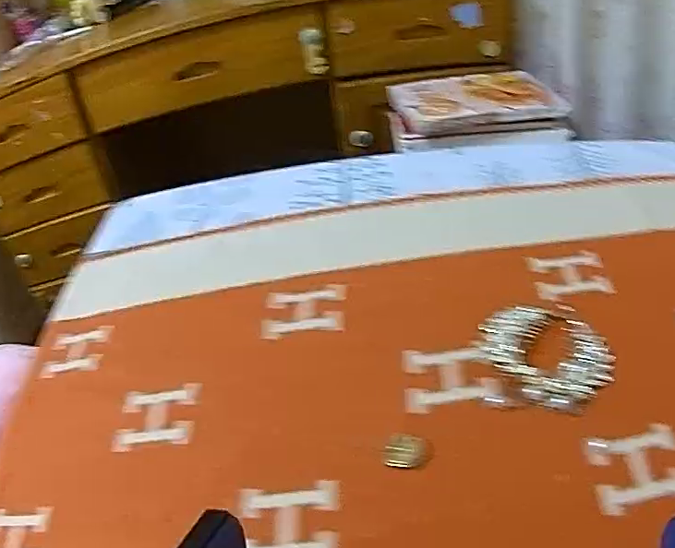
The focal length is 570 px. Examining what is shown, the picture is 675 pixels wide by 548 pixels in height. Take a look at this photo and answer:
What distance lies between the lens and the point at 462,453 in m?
0.264

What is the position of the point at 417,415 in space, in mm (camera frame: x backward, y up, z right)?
(-287, -74, 41)

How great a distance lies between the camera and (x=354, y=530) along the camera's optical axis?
0.243m

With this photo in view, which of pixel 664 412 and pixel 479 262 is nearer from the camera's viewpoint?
pixel 664 412

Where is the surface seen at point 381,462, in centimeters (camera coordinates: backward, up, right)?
(-26.9, -9.3, 2.1)

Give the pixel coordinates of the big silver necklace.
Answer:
(548, 357)

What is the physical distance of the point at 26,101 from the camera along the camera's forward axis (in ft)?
3.289

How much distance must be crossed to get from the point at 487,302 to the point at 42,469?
29.9cm

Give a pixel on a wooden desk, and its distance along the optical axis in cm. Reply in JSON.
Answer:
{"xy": [229, 65], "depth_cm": 101.1}

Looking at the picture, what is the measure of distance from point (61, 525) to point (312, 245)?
0.848 feet

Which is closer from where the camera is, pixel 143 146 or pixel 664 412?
pixel 664 412

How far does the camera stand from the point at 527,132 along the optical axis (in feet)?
2.673

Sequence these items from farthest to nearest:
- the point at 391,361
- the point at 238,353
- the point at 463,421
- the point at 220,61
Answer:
the point at 220,61, the point at 238,353, the point at 391,361, the point at 463,421

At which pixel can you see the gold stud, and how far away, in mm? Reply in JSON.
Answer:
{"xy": [404, 452], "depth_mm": 268}

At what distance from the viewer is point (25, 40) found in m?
1.229

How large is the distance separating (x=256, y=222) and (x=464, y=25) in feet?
2.394

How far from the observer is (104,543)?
0.848 ft

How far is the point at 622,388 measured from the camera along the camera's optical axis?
273 millimetres

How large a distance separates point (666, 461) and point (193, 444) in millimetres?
252

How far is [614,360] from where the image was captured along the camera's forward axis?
0.949 ft
